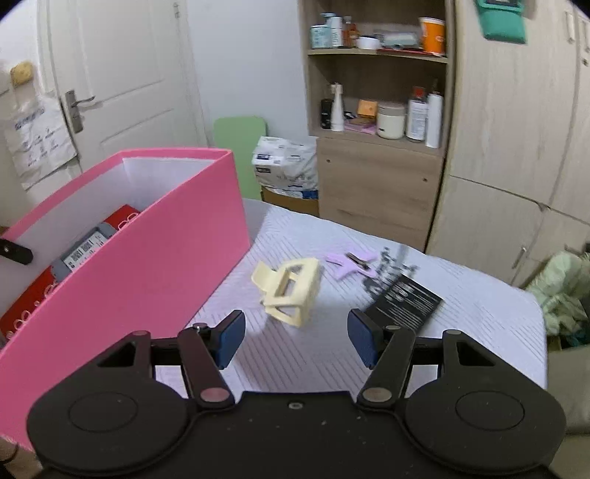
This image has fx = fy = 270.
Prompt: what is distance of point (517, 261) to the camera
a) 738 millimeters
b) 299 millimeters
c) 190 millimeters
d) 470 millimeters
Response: a)

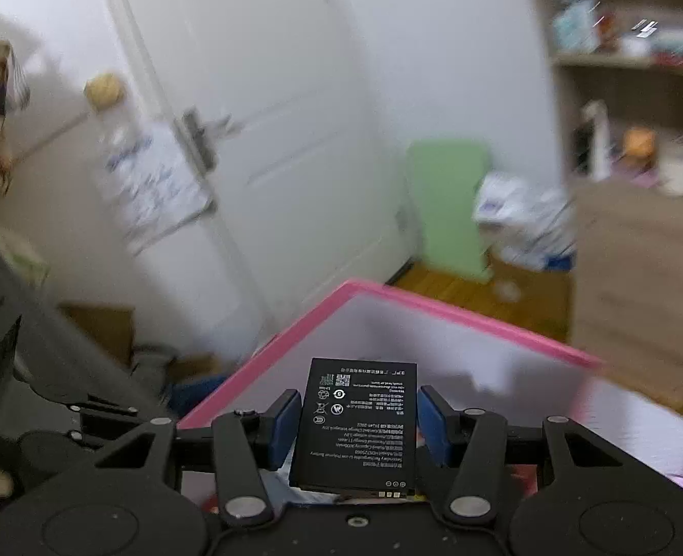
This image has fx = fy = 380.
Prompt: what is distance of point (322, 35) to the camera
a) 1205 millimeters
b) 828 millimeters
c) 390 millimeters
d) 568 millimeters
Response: a)

